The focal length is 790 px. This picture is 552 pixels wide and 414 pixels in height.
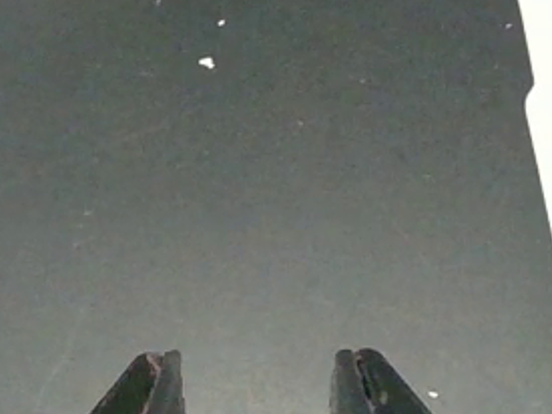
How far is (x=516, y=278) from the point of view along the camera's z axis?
30.0cm

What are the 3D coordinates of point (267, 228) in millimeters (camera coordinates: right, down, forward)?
(-4, 8, 326)

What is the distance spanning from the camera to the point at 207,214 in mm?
333

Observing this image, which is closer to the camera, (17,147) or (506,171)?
(506,171)

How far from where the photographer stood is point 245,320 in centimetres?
33.0

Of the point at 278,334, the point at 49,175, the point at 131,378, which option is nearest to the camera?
the point at 131,378

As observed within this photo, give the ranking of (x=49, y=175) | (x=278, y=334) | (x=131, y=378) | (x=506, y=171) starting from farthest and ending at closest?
(x=49, y=175), (x=278, y=334), (x=506, y=171), (x=131, y=378)

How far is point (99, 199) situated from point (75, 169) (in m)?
0.018

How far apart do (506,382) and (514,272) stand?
41 mm

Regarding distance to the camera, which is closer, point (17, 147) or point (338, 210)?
point (338, 210)

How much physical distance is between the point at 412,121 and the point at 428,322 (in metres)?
0.077

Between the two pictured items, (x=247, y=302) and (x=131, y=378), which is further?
(x=247, y=302)

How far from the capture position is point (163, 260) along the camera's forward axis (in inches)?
13.36

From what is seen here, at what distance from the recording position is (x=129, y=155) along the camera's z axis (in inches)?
13.50

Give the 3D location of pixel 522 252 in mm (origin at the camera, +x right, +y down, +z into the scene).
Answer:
(91, 16, 299)

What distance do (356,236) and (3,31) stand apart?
191 mm

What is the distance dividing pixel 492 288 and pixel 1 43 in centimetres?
24.4

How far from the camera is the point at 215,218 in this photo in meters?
0.332

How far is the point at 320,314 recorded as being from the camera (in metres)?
0.321

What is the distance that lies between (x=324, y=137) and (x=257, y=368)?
98 mm

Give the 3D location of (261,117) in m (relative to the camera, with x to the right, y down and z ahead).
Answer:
(-0.006, -0.037, 0.326)

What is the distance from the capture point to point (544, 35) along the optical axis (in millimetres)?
196

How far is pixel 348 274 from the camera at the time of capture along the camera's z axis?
1.041 ft
